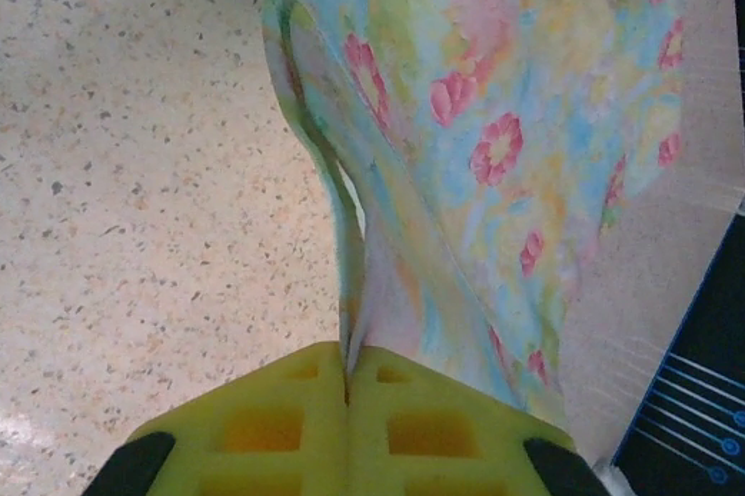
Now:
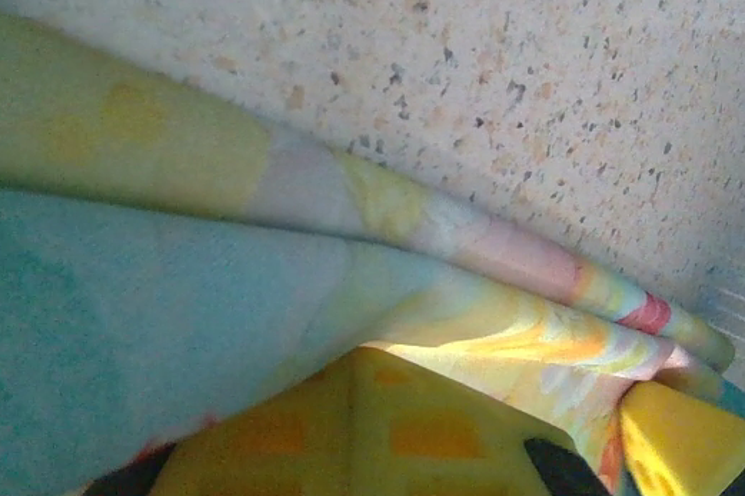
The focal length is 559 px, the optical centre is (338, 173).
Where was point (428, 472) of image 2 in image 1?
on the gripper
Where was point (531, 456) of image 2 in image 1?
on the gripper
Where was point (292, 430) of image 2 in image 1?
on the gripper
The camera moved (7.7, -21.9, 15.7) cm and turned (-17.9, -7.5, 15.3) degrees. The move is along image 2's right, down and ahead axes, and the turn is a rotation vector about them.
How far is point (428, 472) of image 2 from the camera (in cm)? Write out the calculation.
Same point in image 1: it moves with the camera, so can't triangulate
Depth ≈ 5.8 cm
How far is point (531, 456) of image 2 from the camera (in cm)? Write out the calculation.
Same point in image 1: it moves with the camera, so can't triangulate
Depth ≈ 5.9 cm
